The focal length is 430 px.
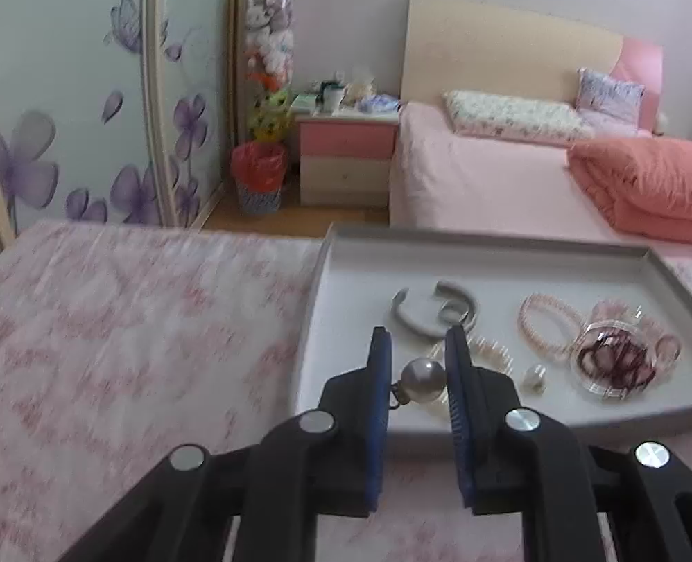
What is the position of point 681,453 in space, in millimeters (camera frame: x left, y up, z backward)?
(-214, -125, -202)

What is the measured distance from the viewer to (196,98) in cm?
164.0

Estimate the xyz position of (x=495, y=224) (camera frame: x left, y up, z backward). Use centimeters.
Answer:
(-39.4, 14.7, -107.4)

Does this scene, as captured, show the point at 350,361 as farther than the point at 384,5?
No

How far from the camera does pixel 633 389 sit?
245 mm

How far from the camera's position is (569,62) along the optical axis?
5.808 ft

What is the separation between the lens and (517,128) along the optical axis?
5.237 ft

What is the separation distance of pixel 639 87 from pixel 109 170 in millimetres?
2485

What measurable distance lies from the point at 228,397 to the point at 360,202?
1.827 meters

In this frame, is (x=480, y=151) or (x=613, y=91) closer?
(x=480, y=151)

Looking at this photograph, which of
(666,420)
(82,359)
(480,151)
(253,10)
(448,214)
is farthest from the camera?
(253,10)

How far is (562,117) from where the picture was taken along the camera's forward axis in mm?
1678

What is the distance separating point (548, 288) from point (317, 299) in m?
0.206

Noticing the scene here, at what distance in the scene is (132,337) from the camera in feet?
0.980

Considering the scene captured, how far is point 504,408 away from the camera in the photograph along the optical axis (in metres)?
0.081

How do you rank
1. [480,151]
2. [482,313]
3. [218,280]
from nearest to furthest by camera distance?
[482,313]
[218,280]
[480,151]

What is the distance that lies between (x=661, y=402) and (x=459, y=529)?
0.585ft

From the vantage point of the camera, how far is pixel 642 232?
103.6 cm

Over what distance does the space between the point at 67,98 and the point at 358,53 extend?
150.3cm

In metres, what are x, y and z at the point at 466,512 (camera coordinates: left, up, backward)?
(-0.058, -0.126, -0.198)

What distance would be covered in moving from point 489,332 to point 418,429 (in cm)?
13.5

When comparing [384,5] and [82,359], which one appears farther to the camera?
[384,5]

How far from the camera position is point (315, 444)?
0.241 feet
